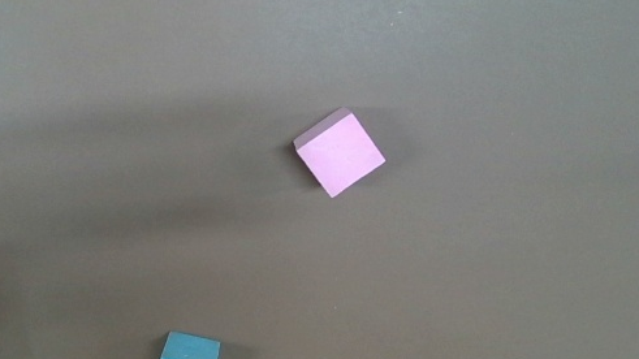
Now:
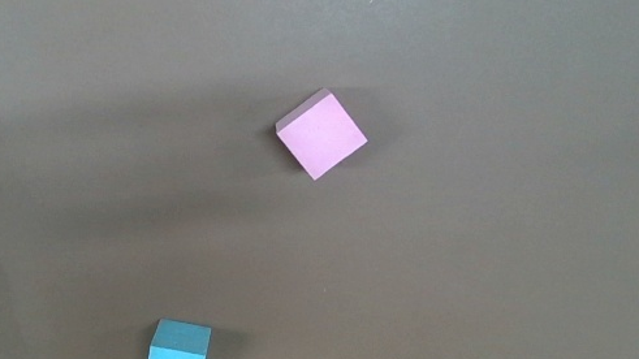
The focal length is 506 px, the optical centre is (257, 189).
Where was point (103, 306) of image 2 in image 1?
[113, 316]
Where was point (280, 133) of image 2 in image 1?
[299, 150]
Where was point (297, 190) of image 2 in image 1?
[314, 207]
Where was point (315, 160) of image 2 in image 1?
[334, 178]
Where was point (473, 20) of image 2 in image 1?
[490, 45]
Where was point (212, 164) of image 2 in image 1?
[229, 178]
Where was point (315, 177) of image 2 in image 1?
[333, 195]
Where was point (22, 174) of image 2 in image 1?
[39, 183]
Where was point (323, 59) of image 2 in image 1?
[342, 78]
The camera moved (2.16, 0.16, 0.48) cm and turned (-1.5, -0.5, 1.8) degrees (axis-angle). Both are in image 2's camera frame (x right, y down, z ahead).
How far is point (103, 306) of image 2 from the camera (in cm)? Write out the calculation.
Match in image 1: (113, 316)
Lens distortion: small
With the camera's turn undone = (113, 316) rotated by (1.5, 0.5, -1.8) degrees = (122, 306)
Parallax in x = 122 - 103 = 19 px
Pixels from centre = 122 - 257 = -135 px
Depth = (focal length · move right - pixels from centre · move ahead) / parallax = (506 · 2.16 - (-135) · 0.48) / 19 = (1092.96 - (-64.8)) / 19 = 1157.76 / 19 = 60.9 cm
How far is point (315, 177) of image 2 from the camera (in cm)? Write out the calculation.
Match in image 1: (333, 195)
Lens distortion: small
With the camera's turn undone = (333, 195) rotated by (1.5, 0.5, -1.8) degrees = (337, 179)
Parallax in x = 337 - 315 = 22 px
Pixels from centre = 337 - 257 = 80 px
Depth = (focal length · move right - pixels from centre · move ahead) / parallax = (506 · 2.16 - 80 · 0.48) / 22 = (1092.96 - 38.4) / 22 = 1054.56 / 22 = 47.9 cm
